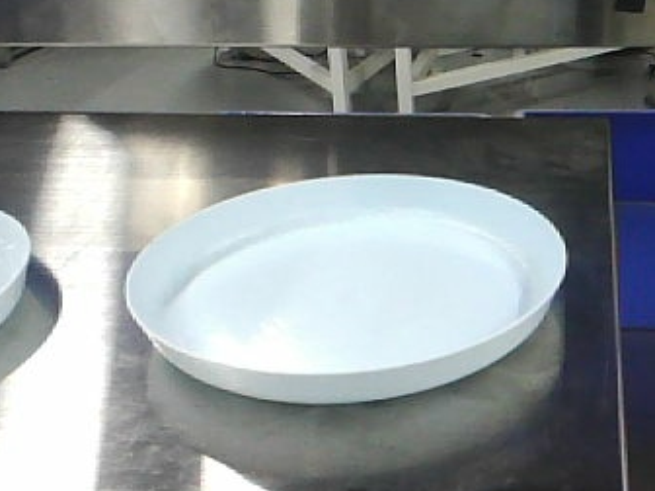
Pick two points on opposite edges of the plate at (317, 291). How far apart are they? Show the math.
Physical span ≈ 17.5 cm
Endpoints: (132, 310), (564, 267)
Span in the image = √((564 − 132)² + (310 − 267)²) = 434 px
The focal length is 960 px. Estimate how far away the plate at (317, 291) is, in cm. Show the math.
Depth = focal length × physical span / span in the image = 960 × 17.5 / 434 = 38.7 cm
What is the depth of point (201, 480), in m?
0.318
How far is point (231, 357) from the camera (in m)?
0.380
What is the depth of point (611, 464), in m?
0.318
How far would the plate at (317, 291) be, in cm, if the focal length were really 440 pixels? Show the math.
Depth = focal length × physical span / span in the image = 440 × 17.5 / 434 = 17.7 cm
